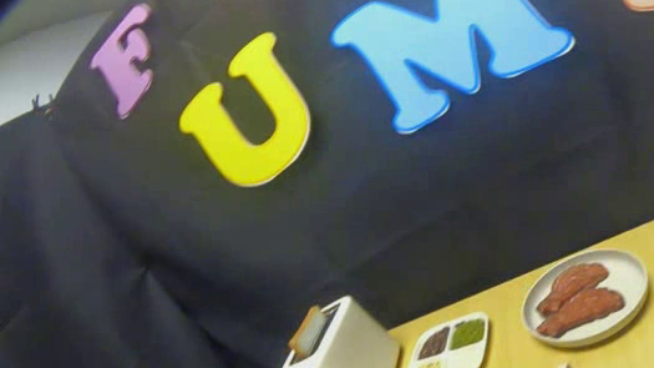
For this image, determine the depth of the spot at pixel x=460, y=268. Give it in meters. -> 0.761 meters
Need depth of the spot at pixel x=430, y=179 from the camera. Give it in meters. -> 0.741 meters
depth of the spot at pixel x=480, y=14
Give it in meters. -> 0.631 meters
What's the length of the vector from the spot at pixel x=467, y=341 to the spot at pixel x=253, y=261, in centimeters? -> 56.3 centimeters
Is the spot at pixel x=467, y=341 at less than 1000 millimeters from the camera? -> yes
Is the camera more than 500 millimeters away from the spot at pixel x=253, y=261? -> yes
